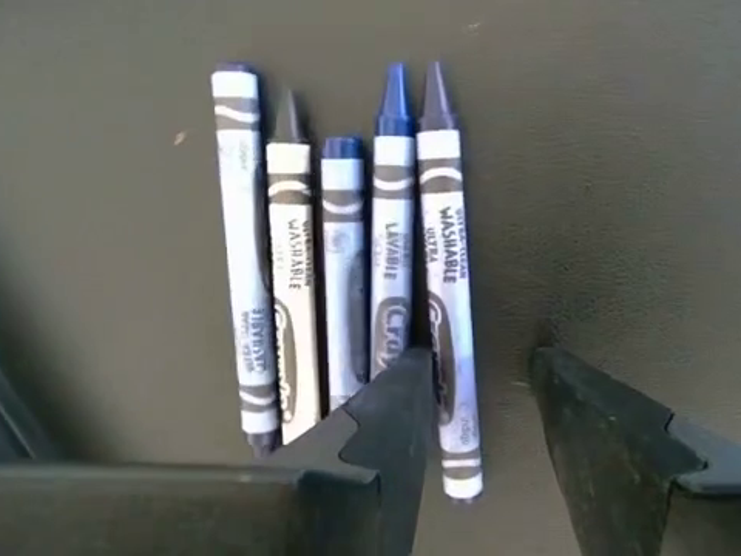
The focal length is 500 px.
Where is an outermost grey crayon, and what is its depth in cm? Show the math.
Location: (448, 278)
Edges: (433, 64), (464, 500)
Size in pixels = √((464 − 433)² + (500 − 64)²) = 437 px
Actual size ≈ 9.2 cm
Depth = focal length × actual size ÷ size in pixels = 500 × 9.2 ÷ 437 = 10.5 cm
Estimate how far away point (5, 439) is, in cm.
12.7
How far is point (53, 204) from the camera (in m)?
0.116
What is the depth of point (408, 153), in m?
0.097
